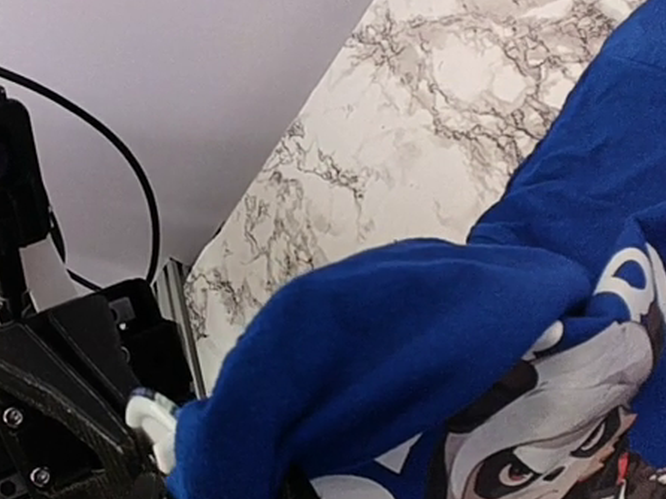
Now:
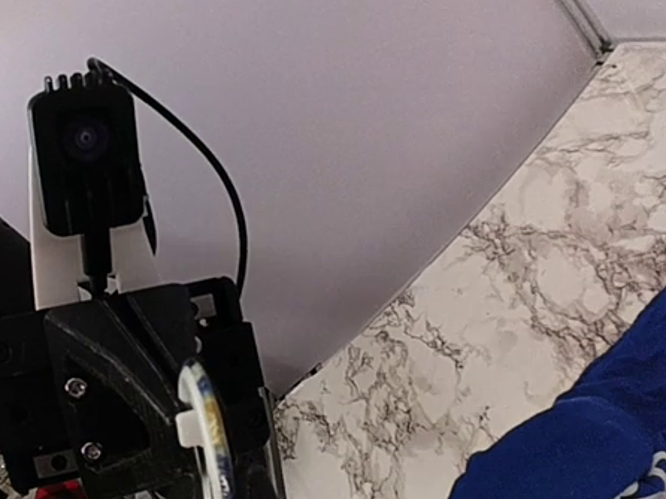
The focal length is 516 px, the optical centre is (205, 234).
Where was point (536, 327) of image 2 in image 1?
[441, 132]
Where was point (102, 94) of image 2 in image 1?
moved
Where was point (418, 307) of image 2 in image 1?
[308, 136]
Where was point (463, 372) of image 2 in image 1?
[363, 202]
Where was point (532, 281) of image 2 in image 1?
[429, 78]
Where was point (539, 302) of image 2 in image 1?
[440, 101]
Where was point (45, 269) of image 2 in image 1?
moved
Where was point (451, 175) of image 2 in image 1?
out of view
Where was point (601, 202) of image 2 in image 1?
out of view
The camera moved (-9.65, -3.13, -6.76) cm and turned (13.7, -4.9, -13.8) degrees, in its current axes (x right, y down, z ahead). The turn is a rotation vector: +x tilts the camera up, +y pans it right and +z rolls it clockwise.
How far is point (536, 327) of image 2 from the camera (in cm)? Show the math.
Same point in image 1: (441, 132)
Lens distortion: too large to triangulate
Depth by eye ≈ 38.3 cm
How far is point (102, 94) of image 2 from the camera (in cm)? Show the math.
Same point in image 1: it moved, so can't triangulate
Depth by eye ≈ 16.5 cm
